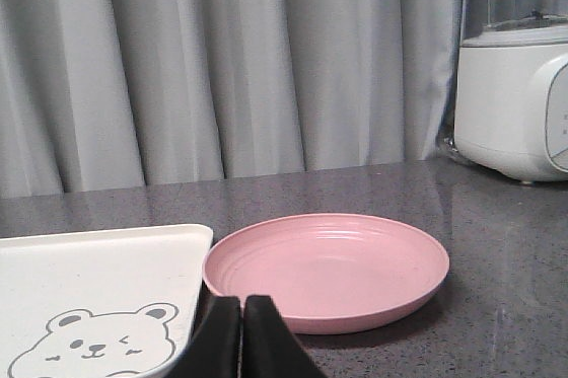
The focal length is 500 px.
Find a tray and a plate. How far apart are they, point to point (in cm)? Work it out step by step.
Tray: at (52, 304), depth ≈ 43.6 cm
Plate: at (330, 269), depth ≈ 44.3 cm
Gap across the image ≈ 24.3 cm
Depth gap = 44.3 - 43.6 = 0.7 cm
Total distance = √(gap across the image² + depth gap²) = √(24.3² + 0.7²) = 24.3 cm
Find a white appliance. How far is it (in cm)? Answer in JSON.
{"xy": [517, 92], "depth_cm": 58.0}
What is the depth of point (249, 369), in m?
0.095
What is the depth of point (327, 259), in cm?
46.1
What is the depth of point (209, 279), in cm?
41.1
